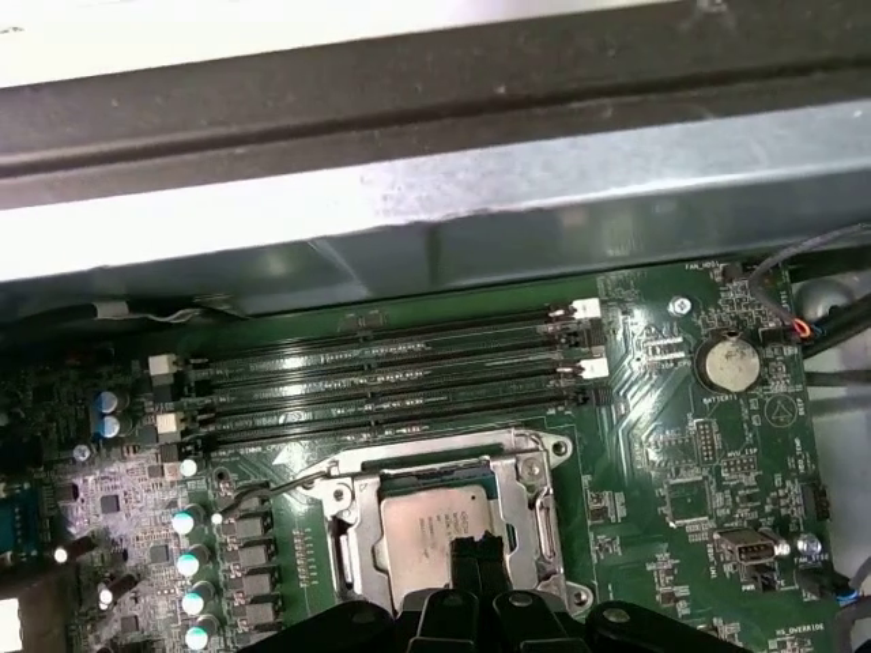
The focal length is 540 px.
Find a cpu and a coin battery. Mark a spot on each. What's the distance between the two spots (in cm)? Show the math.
Cpu: at (423, 518), depth ≈ 19.2 cm
Coin battery: at (724, 363), depth ≈ 19.5 cm
Offset across the image ≈ 12.2 cm
Depth offset = 19.5 - 19.2 = 0.3 cm
Total distance = √(offset across the image² + depth offset²) = √(12.2² + 0.3²) = 12.2 cm
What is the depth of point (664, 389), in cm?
20.1
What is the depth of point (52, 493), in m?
0.20
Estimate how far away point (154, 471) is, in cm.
19.9
